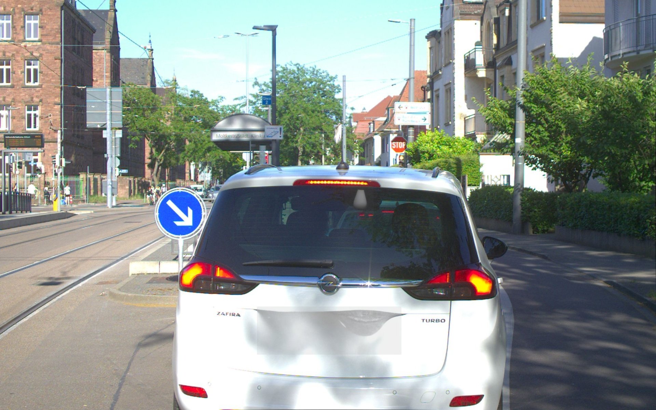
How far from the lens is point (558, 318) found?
1386 centimetres

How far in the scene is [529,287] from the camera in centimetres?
1803

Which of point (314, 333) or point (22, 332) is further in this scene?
point (22, 332)

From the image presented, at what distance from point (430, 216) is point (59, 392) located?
3.96m

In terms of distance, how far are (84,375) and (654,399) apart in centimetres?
448

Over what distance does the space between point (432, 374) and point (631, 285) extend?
12.7 meters

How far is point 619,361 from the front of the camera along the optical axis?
1072cm

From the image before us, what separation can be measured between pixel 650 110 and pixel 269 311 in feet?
77.5

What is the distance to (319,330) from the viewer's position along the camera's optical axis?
19.2 feet

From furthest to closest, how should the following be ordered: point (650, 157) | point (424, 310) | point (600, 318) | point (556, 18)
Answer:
point (556, 18) → point (650, 157) → point (600, 318) → point (424, 310)

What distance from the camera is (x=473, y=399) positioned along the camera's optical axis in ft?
19.0

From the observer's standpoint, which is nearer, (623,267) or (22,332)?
(22,332)

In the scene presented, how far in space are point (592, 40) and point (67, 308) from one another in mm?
38902

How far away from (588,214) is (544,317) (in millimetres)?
15229

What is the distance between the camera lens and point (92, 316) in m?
13.4

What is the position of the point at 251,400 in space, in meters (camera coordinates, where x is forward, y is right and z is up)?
(5.80, -0.37, -0.98)

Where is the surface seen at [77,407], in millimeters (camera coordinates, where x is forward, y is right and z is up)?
(8007, -1698, -1402)

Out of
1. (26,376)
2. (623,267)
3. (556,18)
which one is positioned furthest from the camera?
(556,18)

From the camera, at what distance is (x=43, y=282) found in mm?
18121

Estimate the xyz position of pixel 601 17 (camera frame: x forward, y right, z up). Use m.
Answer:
(49.50, 11.68, 7.70)

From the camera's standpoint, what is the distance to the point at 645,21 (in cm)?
3798

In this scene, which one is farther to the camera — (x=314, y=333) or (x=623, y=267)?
(x=623, y=267)

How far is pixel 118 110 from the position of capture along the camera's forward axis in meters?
69.9
